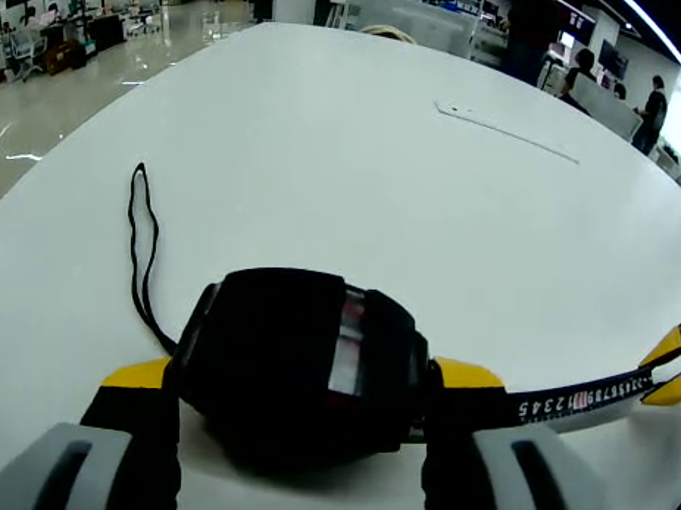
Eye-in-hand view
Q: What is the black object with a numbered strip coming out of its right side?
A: A tape measure
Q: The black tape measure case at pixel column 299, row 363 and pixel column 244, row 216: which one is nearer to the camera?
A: That would be the black tape measure case at pixel column 299, row 363.
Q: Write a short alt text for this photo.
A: A gripper holds a dark object above a white table in an office, with people in the background.
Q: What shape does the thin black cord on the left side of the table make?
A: A long, narrow loop
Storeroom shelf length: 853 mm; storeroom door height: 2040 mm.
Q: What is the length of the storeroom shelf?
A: 853 mm
